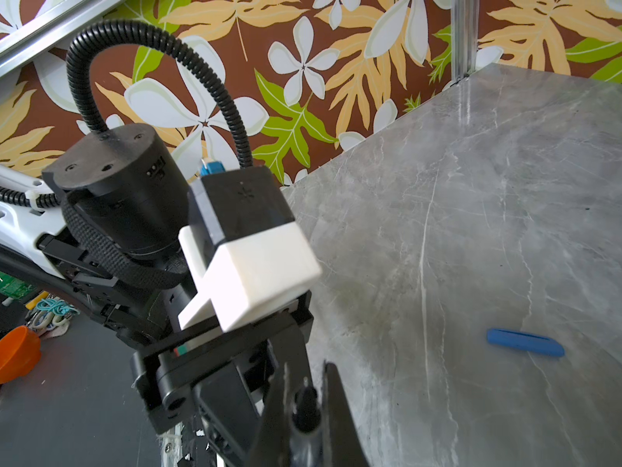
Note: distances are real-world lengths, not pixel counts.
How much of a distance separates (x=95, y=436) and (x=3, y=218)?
0.371 m

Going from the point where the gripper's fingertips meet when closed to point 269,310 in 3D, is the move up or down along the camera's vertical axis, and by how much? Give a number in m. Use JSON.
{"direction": "up", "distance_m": 0.025}

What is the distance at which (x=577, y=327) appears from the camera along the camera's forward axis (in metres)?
0.268

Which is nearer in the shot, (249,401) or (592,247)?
(249,401)

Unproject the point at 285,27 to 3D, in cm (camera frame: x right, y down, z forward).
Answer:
(-4.9, -36.6, 49.3)

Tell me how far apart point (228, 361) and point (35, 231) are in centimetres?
19.2

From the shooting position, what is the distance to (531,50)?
0.527 metres

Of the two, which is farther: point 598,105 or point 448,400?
point 598,105

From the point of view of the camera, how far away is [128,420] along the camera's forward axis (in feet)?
1.242

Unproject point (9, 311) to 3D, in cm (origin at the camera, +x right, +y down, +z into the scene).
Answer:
(-91.3, 21.9, 74.5)

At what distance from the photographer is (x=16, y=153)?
439mm

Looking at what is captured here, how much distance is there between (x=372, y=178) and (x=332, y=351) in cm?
31.6

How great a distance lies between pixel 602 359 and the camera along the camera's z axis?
0.814 ft

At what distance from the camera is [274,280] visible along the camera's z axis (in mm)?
80

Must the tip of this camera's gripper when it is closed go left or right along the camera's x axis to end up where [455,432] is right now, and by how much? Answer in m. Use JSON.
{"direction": "right", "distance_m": 0.139}

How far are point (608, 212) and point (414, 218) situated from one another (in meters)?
0.209

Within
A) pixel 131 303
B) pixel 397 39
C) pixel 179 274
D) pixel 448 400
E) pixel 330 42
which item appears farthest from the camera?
pixel 397 39

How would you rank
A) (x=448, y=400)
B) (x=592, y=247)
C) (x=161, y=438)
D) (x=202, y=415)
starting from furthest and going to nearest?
(x=161, y=438) → (x=592, y=247) → (x=448, y=400) → (x=202, y=415)

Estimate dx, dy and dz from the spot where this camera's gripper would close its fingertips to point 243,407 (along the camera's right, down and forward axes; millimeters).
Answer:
(-25, 23, 22)

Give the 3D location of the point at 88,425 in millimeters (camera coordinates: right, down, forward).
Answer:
(-355, 285, 399)

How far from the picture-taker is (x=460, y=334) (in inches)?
11.80

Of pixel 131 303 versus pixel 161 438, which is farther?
pixel 161 438

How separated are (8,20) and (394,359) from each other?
2.236 ft

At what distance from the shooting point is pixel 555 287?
29.6 cm

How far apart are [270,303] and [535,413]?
29.2cm

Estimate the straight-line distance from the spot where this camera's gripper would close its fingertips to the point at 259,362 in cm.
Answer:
5.6

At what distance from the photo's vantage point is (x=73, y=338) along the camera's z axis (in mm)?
553
